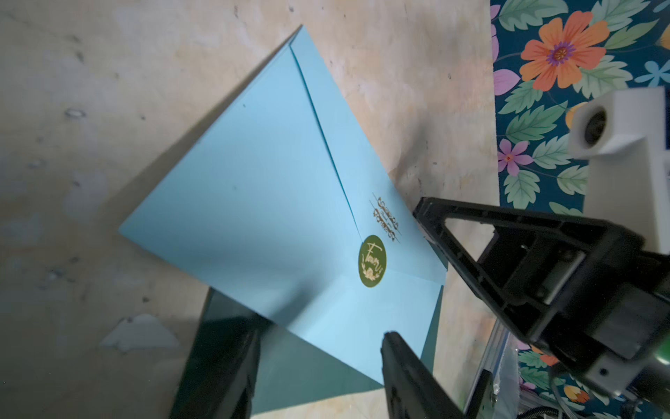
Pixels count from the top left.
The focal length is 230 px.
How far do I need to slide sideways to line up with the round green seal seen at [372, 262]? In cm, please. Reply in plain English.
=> Taken left-right from the claw, the round green seal seen at [372, 262] is located 3.0 centimetres right.
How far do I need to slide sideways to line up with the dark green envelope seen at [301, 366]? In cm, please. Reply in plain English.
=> Taken left-right from the claw, the dark green envelope seen at [301, 366] is located 1.1 centimetres left.
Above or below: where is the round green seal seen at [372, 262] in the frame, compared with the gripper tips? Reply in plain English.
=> In the frame, the round green seal seen at [372, 262] is above the gripper tips.
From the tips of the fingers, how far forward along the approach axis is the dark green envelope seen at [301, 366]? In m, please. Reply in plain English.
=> Looking down the gripper's axis, the fingertips are behind the dark green envelope seen at [301, 366] by 0.006 metres.
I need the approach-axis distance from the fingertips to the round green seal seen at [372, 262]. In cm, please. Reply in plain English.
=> The approach-axis offset between the TCP and the round green seal seen at [372, 262] is 5.6 centimetres.
